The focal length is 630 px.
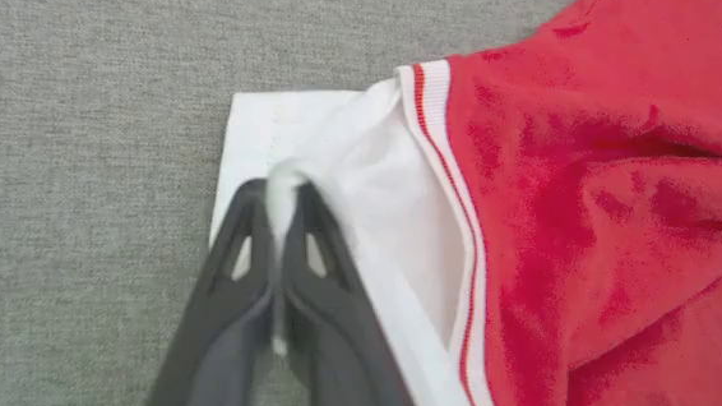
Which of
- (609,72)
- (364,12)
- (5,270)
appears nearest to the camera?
(5,270)

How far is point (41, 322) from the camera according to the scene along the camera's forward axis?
14.6 centimetres

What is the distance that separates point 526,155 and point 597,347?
6.0 cm

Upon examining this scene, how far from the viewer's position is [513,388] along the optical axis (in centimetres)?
17.6

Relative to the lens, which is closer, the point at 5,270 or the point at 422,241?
the point at 5,270

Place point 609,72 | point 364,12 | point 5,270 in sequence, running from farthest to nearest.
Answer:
1. point 609,72
2. point 364,12
3. point 5,270

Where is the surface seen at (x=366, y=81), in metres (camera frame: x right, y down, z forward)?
(0.002, -0.039, 0.198)

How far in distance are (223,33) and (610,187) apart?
0.13 metres

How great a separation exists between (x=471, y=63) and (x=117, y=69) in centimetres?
11.1

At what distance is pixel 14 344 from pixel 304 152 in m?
0.09

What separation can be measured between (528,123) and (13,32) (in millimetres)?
156

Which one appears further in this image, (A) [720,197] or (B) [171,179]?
(A) [720,197]

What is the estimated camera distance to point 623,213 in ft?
0.69

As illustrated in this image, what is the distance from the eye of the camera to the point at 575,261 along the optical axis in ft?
0.63

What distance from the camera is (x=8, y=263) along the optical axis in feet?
0.48

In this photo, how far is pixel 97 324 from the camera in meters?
0.15

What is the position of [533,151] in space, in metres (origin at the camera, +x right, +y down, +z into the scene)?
(0.053, -0.017, 0.206)

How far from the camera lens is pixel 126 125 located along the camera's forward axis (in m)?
0.16

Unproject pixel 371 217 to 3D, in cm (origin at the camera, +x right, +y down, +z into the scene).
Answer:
(0.2, 0.4, 17.3)

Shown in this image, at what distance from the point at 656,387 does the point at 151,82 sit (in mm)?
172

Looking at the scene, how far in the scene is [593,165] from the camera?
213 mm

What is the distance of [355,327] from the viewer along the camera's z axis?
7.6 cm

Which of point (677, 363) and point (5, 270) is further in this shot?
point (677, 363)
